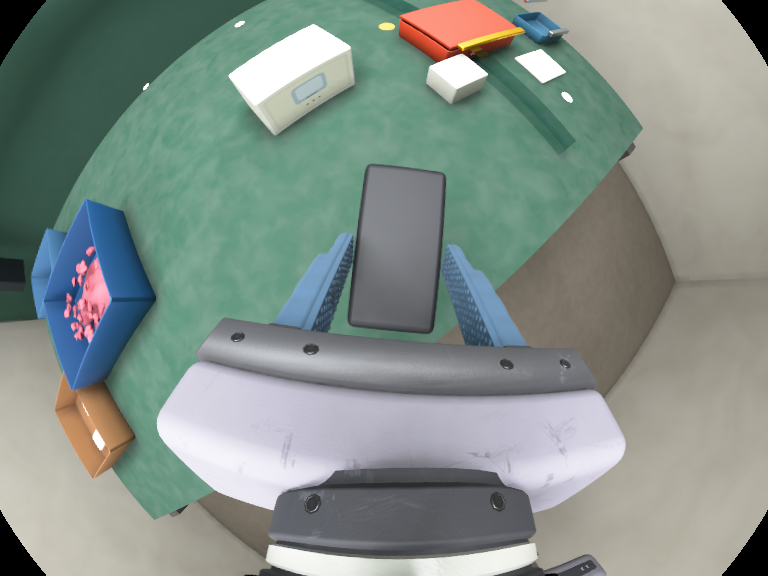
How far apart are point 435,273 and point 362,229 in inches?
2.66

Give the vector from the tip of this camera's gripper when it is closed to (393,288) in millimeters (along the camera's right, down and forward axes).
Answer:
(-4, 28, 2)

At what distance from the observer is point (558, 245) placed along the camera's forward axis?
3.762ft

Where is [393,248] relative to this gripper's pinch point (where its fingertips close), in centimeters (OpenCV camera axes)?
(-0.4, -0.4, 0.3)

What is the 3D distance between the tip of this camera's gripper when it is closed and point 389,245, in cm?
1.0

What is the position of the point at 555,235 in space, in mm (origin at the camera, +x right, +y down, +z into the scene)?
(870, -266, 1147)

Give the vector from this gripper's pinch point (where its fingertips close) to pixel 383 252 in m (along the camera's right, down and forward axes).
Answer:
(-0.012, 0.000, 0.002)

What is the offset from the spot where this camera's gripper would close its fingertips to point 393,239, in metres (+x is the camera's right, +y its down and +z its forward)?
(-0.004, -0.011, 0.003)

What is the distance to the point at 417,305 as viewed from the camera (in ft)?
0.684

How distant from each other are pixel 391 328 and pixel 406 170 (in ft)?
0.432

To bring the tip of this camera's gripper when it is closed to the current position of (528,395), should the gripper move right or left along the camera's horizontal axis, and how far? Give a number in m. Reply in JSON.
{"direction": "right", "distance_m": 0.029}

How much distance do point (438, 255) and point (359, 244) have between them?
0.208ft

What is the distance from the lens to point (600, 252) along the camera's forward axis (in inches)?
45.29

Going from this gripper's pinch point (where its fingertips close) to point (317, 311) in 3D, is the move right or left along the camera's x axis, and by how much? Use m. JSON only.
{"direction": "left", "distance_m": 0.039}

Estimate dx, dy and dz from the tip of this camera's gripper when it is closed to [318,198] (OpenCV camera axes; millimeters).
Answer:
(-114, -112, 187)

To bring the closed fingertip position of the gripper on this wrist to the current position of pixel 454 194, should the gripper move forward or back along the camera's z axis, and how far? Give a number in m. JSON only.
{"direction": "forward", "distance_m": 0.190}

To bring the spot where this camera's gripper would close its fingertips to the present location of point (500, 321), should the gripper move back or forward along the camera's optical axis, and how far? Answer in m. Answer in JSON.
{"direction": "back", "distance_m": 0.094}

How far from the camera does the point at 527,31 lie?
0.389m

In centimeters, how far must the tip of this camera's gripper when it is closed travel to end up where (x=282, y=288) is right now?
25.1

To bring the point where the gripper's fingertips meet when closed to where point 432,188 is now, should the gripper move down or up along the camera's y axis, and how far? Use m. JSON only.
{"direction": "up", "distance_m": 0.055}
